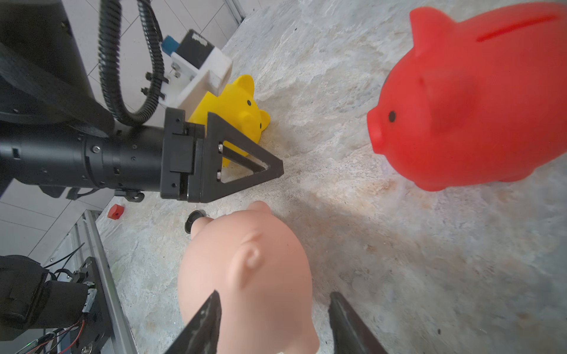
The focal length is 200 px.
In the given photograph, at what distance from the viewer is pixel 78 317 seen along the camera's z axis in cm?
32.7

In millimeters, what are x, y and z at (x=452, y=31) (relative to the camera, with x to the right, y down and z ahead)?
(110, -90, 123)

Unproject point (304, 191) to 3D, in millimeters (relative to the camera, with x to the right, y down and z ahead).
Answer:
(37, 4, 251)

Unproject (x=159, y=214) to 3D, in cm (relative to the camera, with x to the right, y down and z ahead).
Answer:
(-22.6, 5.0, 38.9)

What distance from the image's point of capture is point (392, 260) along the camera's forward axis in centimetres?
17.6

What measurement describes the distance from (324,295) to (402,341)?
6.5 cm

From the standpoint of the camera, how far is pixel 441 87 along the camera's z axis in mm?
105

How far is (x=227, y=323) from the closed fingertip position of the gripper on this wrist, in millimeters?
38

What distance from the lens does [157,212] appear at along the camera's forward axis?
394 millimetres

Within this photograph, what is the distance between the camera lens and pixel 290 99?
342mm

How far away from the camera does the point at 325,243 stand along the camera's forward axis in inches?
8.29

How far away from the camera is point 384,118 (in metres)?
0.15

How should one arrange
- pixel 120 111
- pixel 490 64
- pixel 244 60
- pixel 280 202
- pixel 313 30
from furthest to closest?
pixel 244 60
pixel 313 30
pixel 280 202
pixel 120 111
pixel 490 64

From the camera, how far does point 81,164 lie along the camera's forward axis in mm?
155

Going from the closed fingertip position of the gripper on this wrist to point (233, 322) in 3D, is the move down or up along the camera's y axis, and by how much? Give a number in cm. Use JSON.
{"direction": "down", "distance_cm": 2.0}

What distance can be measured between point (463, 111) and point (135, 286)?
1.459 ft

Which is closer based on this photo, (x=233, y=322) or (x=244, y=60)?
(x=233, y=322)

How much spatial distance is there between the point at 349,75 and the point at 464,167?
22.4 centimetres

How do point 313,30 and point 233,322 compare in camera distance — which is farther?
point 313,30

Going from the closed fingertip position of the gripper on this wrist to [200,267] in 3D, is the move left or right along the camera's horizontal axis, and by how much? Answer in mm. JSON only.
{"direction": "left", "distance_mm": 48}

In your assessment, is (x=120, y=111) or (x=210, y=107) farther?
(x=210, y=107)

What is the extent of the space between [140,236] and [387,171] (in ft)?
1.42

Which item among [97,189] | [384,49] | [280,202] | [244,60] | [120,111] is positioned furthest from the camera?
[244,60]

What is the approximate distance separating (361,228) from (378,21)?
12.70 inches

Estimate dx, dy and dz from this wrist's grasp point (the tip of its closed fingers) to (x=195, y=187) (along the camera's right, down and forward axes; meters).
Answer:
(-0.068, -0.051, 0.076)

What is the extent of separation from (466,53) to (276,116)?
25.7 cm

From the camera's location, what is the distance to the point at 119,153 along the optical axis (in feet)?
0.53
